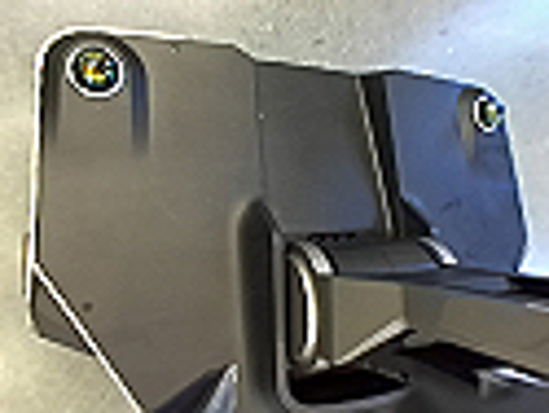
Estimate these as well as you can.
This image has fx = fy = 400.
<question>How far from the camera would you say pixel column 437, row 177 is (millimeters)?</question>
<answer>557</answer>
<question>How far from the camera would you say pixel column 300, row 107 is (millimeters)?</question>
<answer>545</answer>
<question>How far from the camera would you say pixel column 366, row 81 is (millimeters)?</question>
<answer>584</answer>
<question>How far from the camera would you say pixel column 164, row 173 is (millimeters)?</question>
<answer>423</answer>
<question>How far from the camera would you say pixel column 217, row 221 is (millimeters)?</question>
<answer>428</answer>
